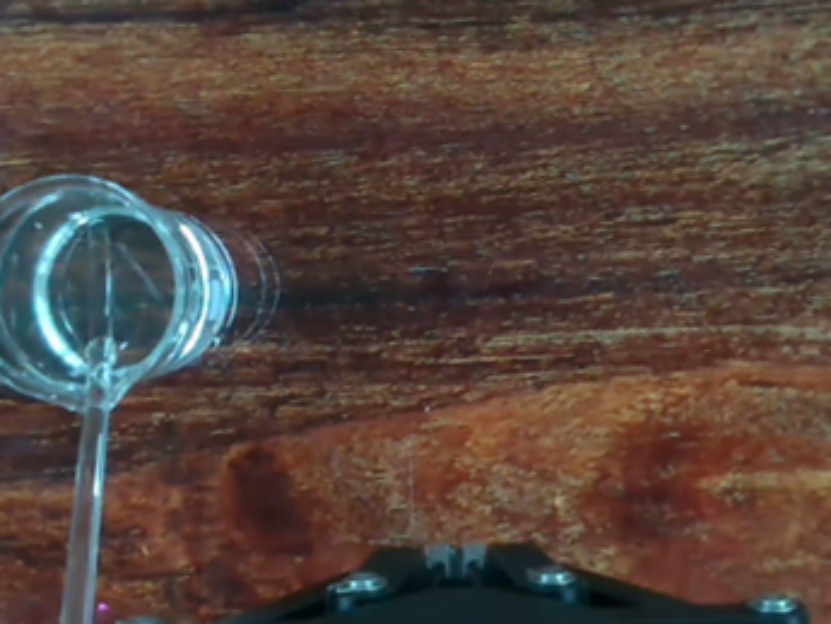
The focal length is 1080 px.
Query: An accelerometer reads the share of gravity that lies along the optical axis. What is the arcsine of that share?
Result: 88°
